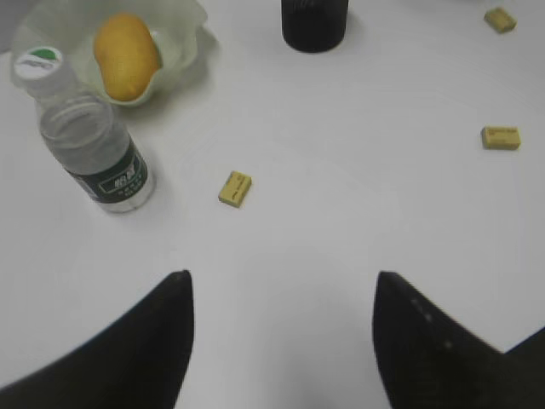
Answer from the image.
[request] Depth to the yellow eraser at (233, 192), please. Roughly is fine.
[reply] approximately 40 cm
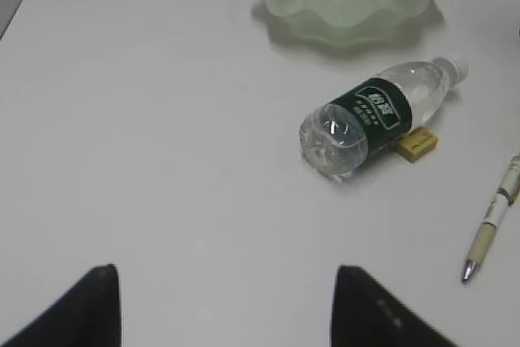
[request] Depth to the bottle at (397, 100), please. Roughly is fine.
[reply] approximately 43 cm
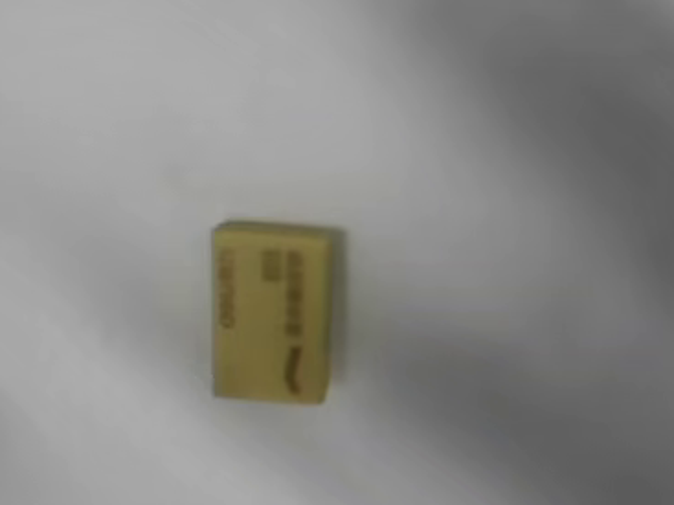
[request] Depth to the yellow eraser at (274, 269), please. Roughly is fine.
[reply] approximately 17 cm
